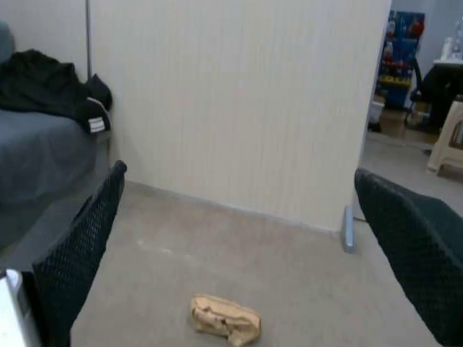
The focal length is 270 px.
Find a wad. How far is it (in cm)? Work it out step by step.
Location: (225, 319)
Edges: (190, 306), (260, 335)
Apparent span = √((260 - 190)² + (335 - 306)²) = 76 px
True span ≈ 18.4 cm
Distance from the camera = focal length · true span / apparent span = 270 · 18.4 / 76 = 65.4 cm
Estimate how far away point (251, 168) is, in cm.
125.5
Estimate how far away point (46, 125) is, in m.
0.970
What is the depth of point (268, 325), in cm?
74.5
